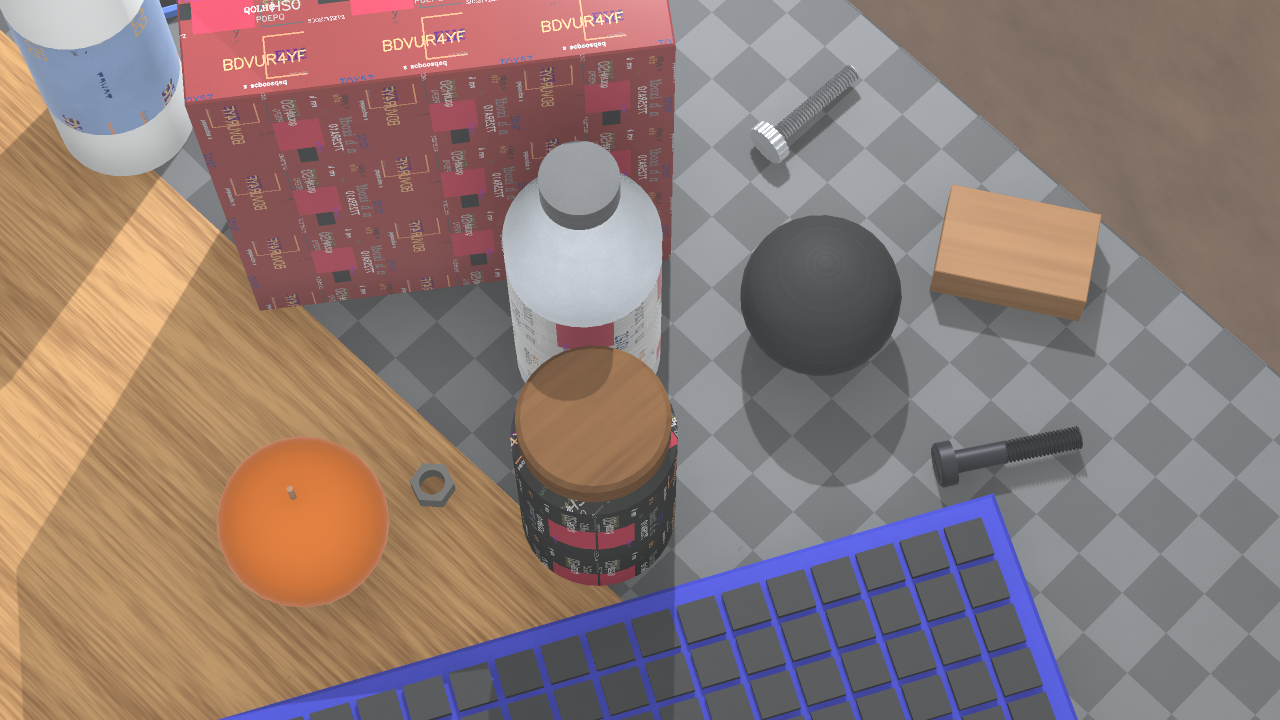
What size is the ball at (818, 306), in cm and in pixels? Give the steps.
True span ≈ 6.5 cm
Endpoints: (806, 374), (835, 217)
Span in the image = sqrt((835 - 806)^2 + (374 - 217)^2) = 160 px
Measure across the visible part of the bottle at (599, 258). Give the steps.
True span ≈ 6.0 cm
Endpoints: (505, 265), (661, 254)
Span in the image = sqrt((661 - 505)^2 + (265 - 254)^2) = 156 px
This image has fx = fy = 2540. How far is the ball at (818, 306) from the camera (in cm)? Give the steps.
Distance = focal length * true span / span in the image = 2540 * 6.5 / 160 = 103.2 cm
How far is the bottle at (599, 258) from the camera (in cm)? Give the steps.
Distance = focal length * true span / span in the image = 2540 * 6.0 / 156 = 97.7 cm
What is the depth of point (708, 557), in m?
1.046
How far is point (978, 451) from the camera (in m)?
1.047
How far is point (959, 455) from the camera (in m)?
1.047
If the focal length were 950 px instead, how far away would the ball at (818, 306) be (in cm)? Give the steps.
Distance = focal length * true span / span in the image = 950 * 6.5 / 160 = 38.6 cm
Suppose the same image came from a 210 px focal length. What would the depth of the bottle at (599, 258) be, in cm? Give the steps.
Distance = focal length * true span / span in the image = 210 * 6.0 / 156 = 8.1 cm
